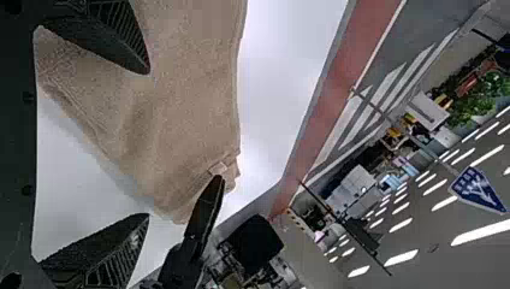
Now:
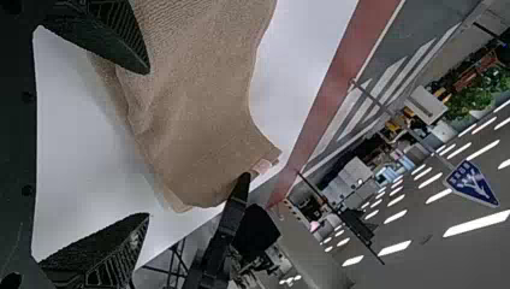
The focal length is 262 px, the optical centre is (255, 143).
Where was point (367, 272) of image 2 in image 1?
[373, 283]
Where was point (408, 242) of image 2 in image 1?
[414, 252]
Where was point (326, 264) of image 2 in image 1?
[331, 274]
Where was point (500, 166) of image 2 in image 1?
[506, 172]
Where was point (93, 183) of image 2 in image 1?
[59, 206]
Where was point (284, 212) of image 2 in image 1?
[287, 222]
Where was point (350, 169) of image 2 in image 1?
[353, 177]
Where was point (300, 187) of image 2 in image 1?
[302, 196]
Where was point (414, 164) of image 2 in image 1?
[418, 171]
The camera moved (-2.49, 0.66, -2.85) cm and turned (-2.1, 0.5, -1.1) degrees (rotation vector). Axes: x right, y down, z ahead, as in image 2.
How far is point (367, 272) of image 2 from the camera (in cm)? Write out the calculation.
Same point in image 1: (373, 283)
Lens distortion: small
Without the rotation = (373, 283) rotated by (2.1, -0.5, 1.1) degrees = (366, 273)
Shift in x = 366 - 367 = -1 px, too small to triangulate
Depth ~ 606.6 cm
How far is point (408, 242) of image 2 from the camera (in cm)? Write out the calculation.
Same point in image 1: (414, 252)
Lens distortion: small
Without the rotation = (414, 252) rotated by (2.1, -0.5, 1.1) degrees = (407, 243)
Shift in x = 407 - 408 = -1 px, too small to triangulate
Depth ~ 573.3 cm
